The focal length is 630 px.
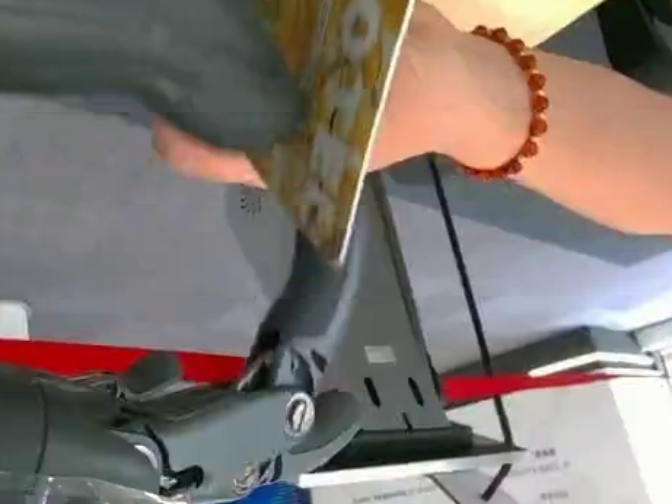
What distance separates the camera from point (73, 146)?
183.7cm

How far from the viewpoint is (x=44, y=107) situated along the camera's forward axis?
5.453ft

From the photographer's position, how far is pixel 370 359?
1.08 meters

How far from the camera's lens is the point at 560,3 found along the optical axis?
0.55 metres

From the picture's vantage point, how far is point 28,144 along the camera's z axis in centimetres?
177.6

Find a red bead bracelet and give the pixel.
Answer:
(538, 104)

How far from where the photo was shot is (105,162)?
1.94 m
